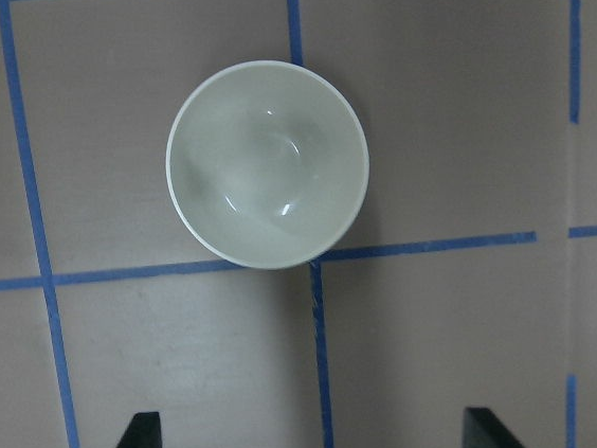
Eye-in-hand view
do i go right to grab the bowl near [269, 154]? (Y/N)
N
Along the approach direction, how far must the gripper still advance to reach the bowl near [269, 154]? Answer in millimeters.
282
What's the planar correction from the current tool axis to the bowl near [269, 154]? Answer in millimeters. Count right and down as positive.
(-16, -104)
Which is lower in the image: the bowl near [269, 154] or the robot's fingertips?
the robot's fingertips
